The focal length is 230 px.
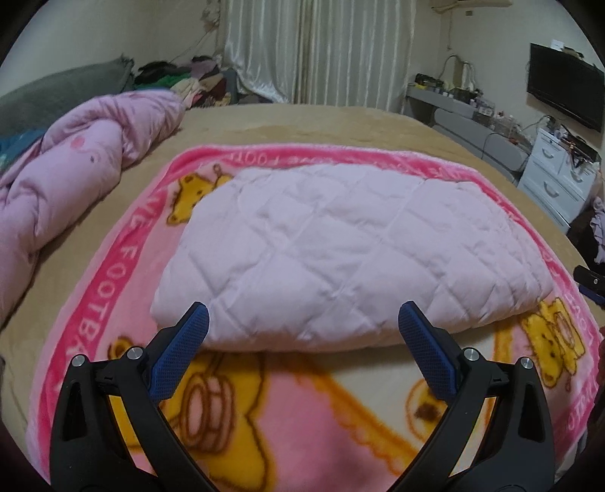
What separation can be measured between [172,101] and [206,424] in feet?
3.518

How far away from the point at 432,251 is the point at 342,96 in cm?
261.1

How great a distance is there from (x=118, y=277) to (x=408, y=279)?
0.398 metres

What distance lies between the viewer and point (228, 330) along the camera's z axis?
0.175m

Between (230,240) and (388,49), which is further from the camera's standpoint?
(388,49)

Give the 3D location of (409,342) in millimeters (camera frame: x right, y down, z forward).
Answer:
(51, 48, 94)

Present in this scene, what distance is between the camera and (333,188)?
291mm

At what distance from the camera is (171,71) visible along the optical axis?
1.152 meters

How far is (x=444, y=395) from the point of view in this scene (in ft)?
0.184

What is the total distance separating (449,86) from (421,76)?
0.374 meters

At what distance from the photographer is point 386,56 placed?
188.3 centimetres

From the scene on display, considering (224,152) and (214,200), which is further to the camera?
(224,152)

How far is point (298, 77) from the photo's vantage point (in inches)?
78.63

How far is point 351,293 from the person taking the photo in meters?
0.183

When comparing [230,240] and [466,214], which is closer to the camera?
[230,240]

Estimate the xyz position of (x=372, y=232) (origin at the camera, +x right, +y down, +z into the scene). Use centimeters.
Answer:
(7.1, -0.9, 22.7)

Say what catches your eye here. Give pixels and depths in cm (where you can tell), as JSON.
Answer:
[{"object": "bunched pink duvet", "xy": [76, 167]}, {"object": "bed", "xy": [303, 125], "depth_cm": 88.9}, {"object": "pink cartoon blanket", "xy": [98, 303]}, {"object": "pale lilac quilted garment", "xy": [340, 246], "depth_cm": 21.2}]

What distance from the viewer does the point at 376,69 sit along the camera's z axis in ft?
6.569
